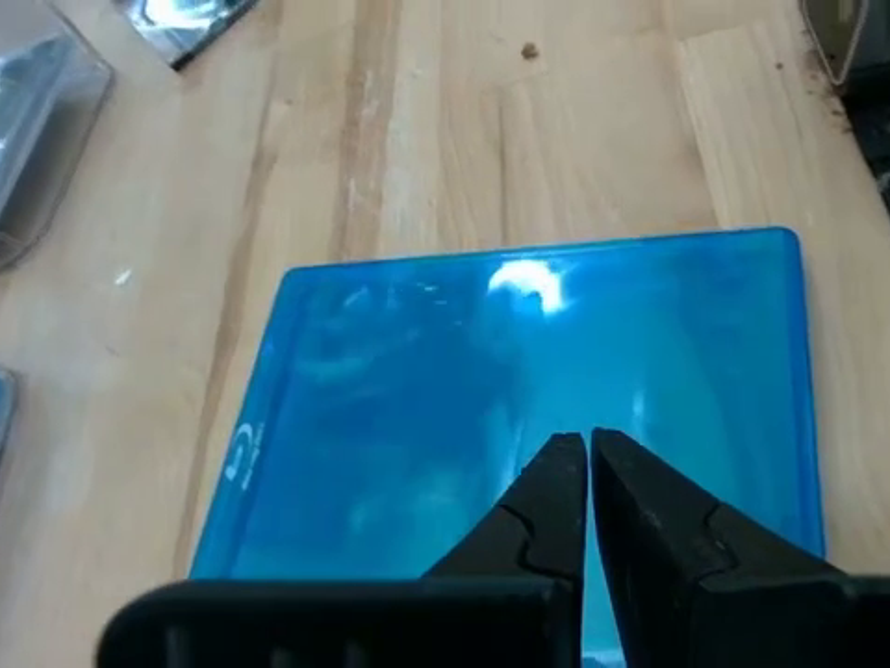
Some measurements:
* **the blue case at (x=440, y=359) horizontal side vs hand:** left
* **remaining end effector advance to the blue case at (x=440, y=359):** 7 centimetres
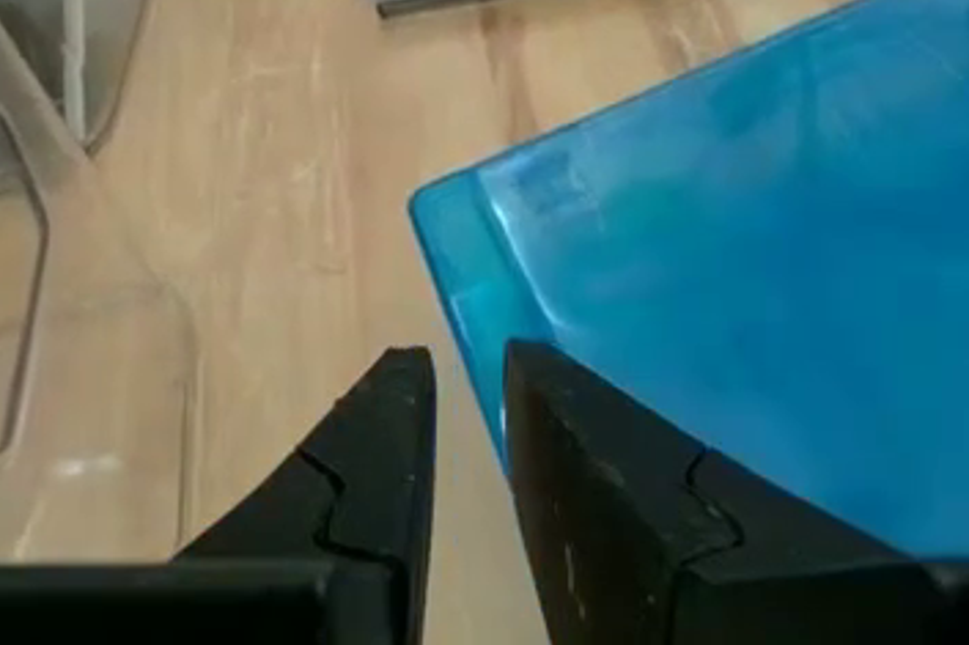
* **the blue case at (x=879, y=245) horizontal side vs hand:** right
* **remaining end effector advance to the blue case:** 5 centimetres
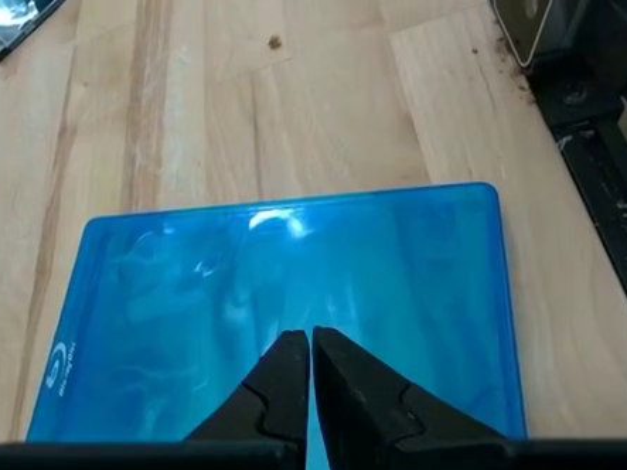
* **the blue case at (x=374, y=264) horizontal side vs hand:** right
* **remaining end effector advance to the blue case at (x=374, y=264):** 5 centimetres
